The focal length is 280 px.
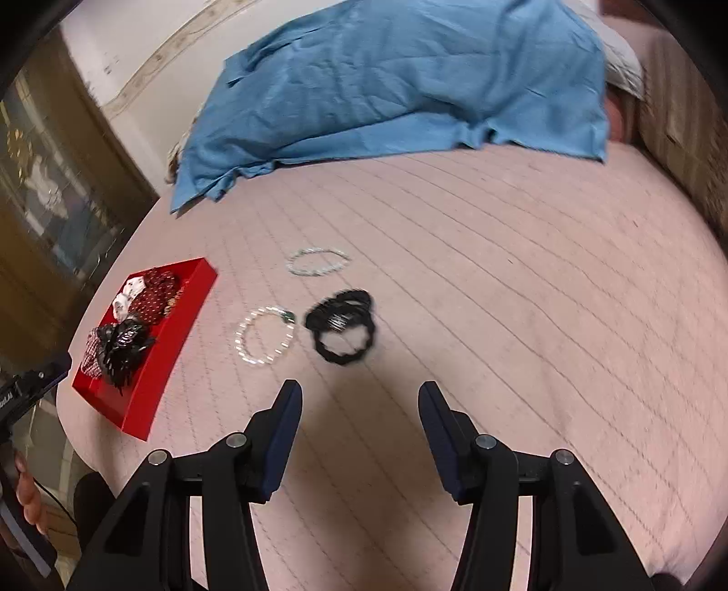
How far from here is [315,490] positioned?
161mm

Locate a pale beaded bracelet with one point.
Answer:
[318, 261]

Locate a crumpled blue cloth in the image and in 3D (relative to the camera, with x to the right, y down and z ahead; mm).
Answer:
[387, 82], at (48, -391, 348)

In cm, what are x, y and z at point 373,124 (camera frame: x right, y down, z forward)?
(2.6, -34.0, 41.8)

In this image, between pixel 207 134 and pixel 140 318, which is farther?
pixel 207 134

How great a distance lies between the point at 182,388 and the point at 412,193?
351mm

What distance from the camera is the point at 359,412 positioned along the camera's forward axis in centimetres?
19.0

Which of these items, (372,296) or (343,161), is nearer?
(372,296)

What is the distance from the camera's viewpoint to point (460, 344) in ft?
0.650

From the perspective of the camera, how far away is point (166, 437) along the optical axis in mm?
212

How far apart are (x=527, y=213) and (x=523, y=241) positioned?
0.160 feet

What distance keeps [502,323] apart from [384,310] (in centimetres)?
9.8

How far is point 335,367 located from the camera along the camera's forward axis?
0.712 ft

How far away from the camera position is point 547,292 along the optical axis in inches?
7.74

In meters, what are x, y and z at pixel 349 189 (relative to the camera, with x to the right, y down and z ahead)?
(-0.014, -0.176, 0.367)

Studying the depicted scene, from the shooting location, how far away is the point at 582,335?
165mm

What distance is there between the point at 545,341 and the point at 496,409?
0.067m

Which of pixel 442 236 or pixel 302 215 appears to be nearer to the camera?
pixel 442 236

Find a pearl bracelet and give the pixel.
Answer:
(264, 336)

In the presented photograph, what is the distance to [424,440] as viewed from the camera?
16.5 cm
